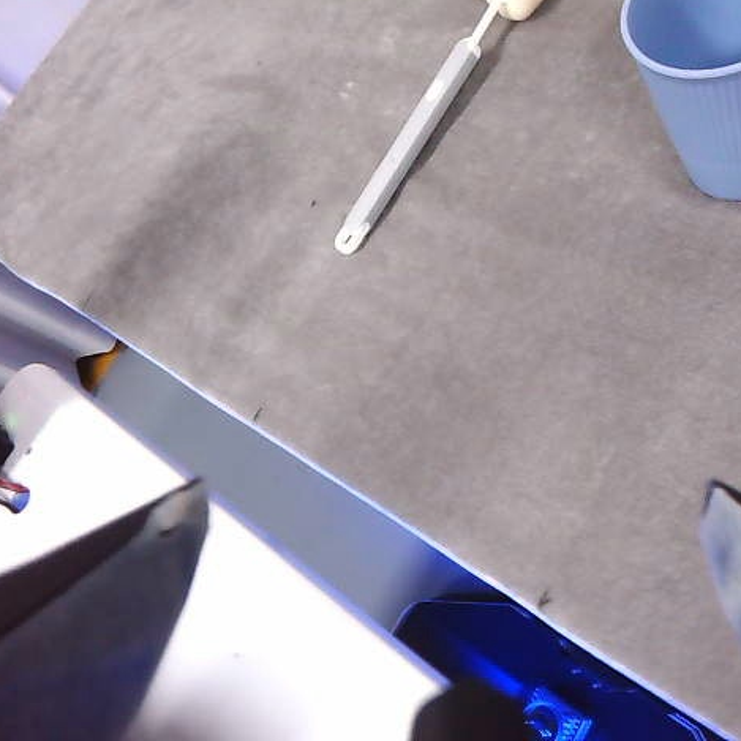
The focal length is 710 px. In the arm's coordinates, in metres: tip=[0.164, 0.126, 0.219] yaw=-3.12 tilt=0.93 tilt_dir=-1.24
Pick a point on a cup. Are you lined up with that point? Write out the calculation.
Cup: pixel (727, 81)
Where the gripper would land if lowered straight down: (640, 642)
Offset right in the image ≈ 0.073 m
Offset up in the image ≈ 0.193 m
Image right, in the arm's axes = (cos(yaw), sin(yaw)) = (cos(-3.12), sin(-3.12)) = (-1.000, -0.022)
Image up, in the arm's axes = (-sin(yaw), cos(yaw)) = (0.022, -1.000)
Move = offset right × image right + offset up × image up = 0.073 × (-1.000, -0.022) + 0.193 × (0.022, -1.000) = (-0.069, -0.195) m
Target = tip + move = (0.164, 0.126) + (-0.069, -0.195) = (0.095, -0.069) m
Length of the move = √((-0.069)² + (-0.195)²) = 0.207 m
Lined up (within 0.02 m)? 0.207 ≥ 0.02, so no
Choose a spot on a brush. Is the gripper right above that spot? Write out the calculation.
Brush: pixel (424, 125)
Where the gripper would land if lowered straight down: (640, 642)
Offset right in the image ≈ -0.102 m
Offset up in the image ≈ 0.323 m
Image right, in the arm's axes = (cos(yaw), sin(yaw)) = (cos(-3.12), sin(-3.12)) = (-1.000, -0.022)
Image up, in the arm's axes = (-sin(yaw), cos(yaw)) = (0.022, -1.000)
Move = offset right × image right + offset up × image up = -0.102 × (-1.000, -0.022) + 0.323 × (0.022, -1.000) = (0.109, -0.321) m
Target = tip + move = (0.164, 0.126) + (0.109, -0.321) = (0.273, -0.195) m
Length of the move = √(0.109² + (-0.321)²) = 0.339 m
Lined up (within 0.02 m)? 0.339 ≥ 0.02, so no
